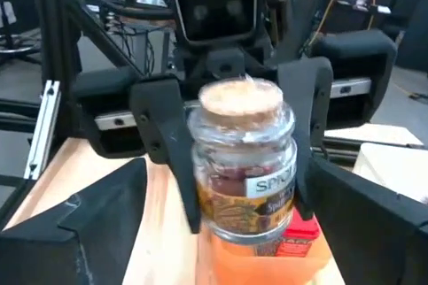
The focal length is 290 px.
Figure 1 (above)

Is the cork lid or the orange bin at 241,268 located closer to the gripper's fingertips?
the cork lid
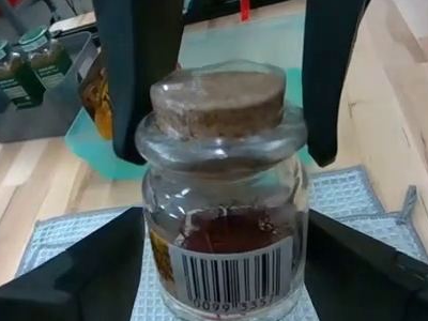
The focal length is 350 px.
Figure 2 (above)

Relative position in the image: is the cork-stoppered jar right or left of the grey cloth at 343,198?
left
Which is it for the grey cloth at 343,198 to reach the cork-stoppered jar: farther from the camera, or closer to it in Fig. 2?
closer
